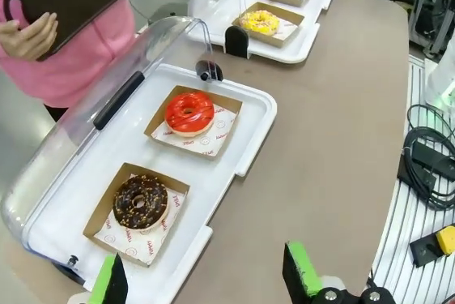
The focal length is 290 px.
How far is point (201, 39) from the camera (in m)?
0.462
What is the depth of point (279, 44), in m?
0.616
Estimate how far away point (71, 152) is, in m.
0.329
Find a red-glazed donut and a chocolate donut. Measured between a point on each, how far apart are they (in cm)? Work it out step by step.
Red-glazed donut: at (189, 113), depth ≈ 52.7 cm
Chocolate donut: at (141, 201), depth ≈ 46.3 cm
Offset in the image plane ≈ 17.1 cm
Depth offset = 52.7 - 46.3 = 6.4 cm
Total distance = √(offset in the image plane² + depth offset²) = √(17.1² + 6.4²) = 18.3 cm
